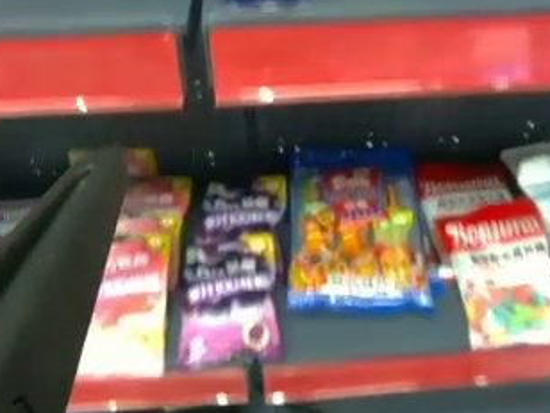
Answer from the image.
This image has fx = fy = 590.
Checking: how far is the point at (515,9) from my camera right now (meters)? A rough figure will do. -> 0.32
Estimate how far from the lens the point at (433,106) is. Give it in meters. A rough figure will do. -> 0.74
How far is the point at (438,408) from the point at (515,9) (meters)? A rough figure will do. -> 0.81
Could you check which is nearer to the camera, the point at (438,408) or the point at (188,161)? -> point at (188,161)
Tell me the distance from the viewpoint to the point at (486,108). Give it in meters. A rough figure will do. -> 0.75
So how far away from us is the point at (511,378) in this picture (meters)? A rough figure will do. -> 0.64
Depth to the point at (434,6), please. Give it in meters. A rough figure will do. -> 0.32
Find the distance between the point at (433,106) and the point at (188,161). Give it in meters. A rough figure will do. -> 0.33
